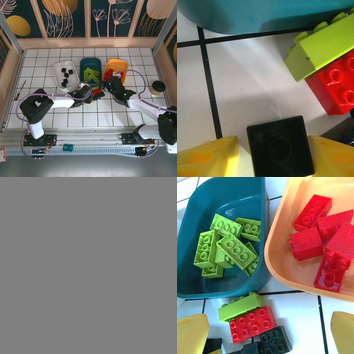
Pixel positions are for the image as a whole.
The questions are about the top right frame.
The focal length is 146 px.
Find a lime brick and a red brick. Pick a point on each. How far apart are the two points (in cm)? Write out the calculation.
Lime brick: at (337, 37), depth ≈ 8.6 cm
Red brick: at (348, 85), depth ≈ 9.3 cm
Offset in the image plane ≈ 3.0 cm
Depth offset = 9.3 − 8.6 = 0.7 cm
Straight-line distance = √(offset in the image plane² + depth offset²) = √(3.0² + 0.7²) = 3.1 cm
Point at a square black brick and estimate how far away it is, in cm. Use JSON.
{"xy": [280, 147], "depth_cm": 7.6}
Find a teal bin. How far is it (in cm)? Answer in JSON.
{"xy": [263, 15], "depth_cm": 8.0}
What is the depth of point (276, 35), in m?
0.114
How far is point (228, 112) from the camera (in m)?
0.098
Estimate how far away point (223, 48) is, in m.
0.105
